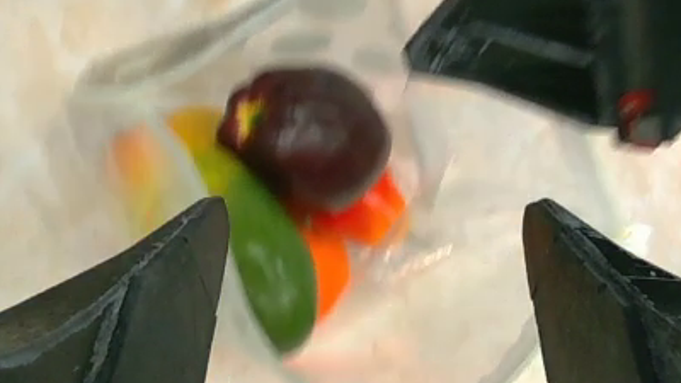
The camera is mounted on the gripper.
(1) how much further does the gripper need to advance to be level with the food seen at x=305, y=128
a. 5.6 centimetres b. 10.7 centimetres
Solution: b
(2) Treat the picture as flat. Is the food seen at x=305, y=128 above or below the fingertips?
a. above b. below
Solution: a
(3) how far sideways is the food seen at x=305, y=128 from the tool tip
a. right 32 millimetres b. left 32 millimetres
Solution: b
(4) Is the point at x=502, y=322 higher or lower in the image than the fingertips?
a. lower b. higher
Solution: a
